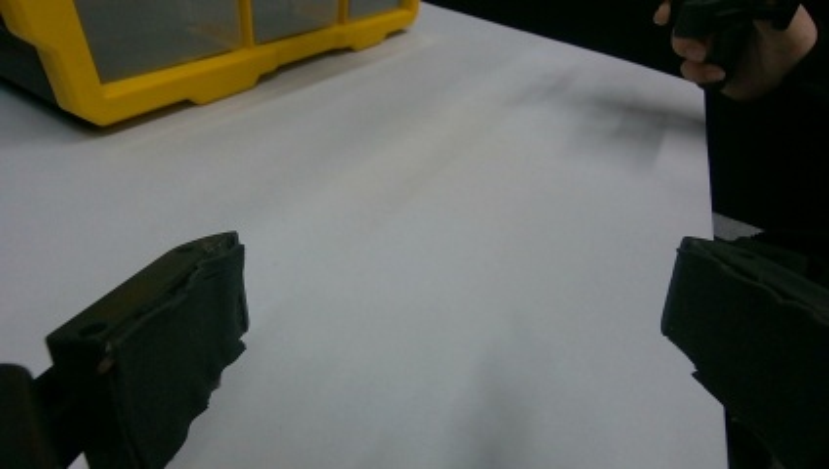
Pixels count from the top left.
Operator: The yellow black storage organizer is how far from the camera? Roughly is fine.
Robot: 24 cm
